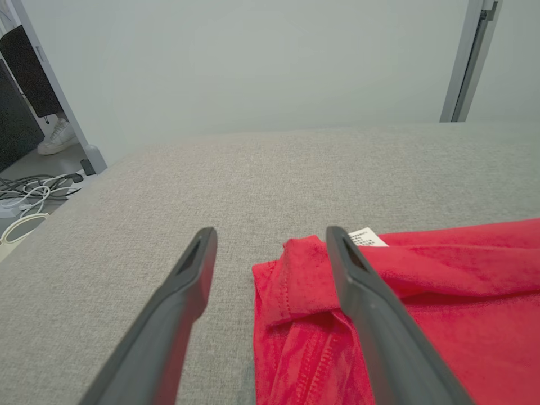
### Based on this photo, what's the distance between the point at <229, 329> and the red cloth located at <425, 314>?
11.6 centimeters

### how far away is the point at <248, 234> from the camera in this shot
23.6 centimeters

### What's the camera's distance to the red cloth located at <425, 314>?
15.4 centimeters

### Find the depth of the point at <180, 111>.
69.0 centimeters

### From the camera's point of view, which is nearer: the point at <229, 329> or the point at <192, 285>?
the point at <192, 285>

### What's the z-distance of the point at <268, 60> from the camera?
59.9 centimeters

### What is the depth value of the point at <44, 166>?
131.4 centimeters

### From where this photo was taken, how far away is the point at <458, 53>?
55.6 centimeters

